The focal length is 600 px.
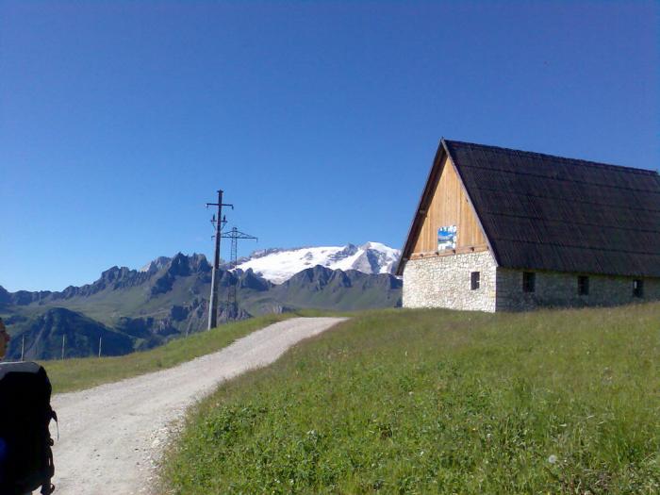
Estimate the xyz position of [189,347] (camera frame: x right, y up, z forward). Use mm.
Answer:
(-6423, -4554, 27469)

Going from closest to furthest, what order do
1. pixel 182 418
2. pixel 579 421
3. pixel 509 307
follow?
1. pixel 579 421
2. pixel 182 418
3. pixel 509 307

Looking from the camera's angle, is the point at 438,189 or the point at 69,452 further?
the point at 438,189

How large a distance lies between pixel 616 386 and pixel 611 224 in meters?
25.3

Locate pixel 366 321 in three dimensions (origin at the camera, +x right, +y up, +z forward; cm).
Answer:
(158, -321, 2631)

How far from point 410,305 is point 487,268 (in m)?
6.52

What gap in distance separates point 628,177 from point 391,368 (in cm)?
2951

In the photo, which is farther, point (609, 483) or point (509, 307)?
point (509, 307)

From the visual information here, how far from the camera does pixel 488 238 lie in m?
27.0

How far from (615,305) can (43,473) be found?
28.8 m

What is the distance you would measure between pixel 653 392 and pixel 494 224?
2068cm

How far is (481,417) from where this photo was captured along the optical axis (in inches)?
272

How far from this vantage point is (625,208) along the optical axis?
32531mm

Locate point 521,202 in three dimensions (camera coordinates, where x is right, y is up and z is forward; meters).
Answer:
(9.51, 2.24, 29.88)

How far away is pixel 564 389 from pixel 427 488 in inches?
114

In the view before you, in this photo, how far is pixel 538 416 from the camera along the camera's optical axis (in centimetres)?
655

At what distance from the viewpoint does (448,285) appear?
97.7ft

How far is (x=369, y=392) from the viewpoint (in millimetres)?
9492

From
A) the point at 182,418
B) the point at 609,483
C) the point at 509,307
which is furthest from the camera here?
the point at 509,307

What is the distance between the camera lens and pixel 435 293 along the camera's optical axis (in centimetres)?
3067

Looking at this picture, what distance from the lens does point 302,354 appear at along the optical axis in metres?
18.0

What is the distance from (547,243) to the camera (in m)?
28.1

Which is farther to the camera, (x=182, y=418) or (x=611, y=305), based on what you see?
(x=611, y=305)
